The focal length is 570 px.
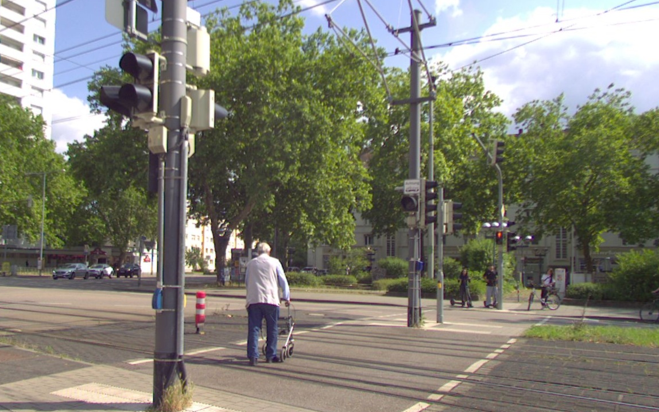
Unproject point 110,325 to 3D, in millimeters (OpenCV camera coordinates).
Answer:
(-5049, 2677, 12554)

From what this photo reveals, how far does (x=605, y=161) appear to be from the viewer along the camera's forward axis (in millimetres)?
52156

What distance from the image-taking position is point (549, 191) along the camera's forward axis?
54.5 meters

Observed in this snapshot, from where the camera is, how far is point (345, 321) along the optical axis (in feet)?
50.8

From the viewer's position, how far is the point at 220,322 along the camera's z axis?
1402cm

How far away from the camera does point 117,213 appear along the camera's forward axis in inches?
2984

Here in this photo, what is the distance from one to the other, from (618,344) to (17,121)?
204 ft

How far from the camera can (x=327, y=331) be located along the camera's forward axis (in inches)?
503

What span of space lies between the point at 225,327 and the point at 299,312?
22.8ft

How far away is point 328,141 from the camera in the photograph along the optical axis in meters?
33.1

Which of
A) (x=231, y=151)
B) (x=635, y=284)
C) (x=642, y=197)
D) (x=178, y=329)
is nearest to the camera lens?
(x=178, y=329)

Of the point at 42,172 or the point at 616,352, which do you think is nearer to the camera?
the point at 616,352

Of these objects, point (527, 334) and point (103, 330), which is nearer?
point (103, 330)

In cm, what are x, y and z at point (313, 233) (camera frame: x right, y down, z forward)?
(-110, 173, 3744)

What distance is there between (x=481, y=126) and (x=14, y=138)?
174 ft

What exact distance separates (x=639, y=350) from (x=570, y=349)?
46.0 inches

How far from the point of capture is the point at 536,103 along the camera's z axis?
61397 millimetres

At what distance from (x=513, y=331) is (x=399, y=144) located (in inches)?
2210

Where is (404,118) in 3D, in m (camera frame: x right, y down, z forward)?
(7.66, -8.93, 63.23)

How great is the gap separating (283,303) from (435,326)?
7750 millimetres

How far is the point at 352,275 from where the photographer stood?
51125mm

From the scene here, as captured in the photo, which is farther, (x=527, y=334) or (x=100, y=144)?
(x=100, y=144)

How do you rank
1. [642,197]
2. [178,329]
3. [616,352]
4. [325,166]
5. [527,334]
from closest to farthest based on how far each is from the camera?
[616,352], [178,329], [527,334], [325,166], [642,197]
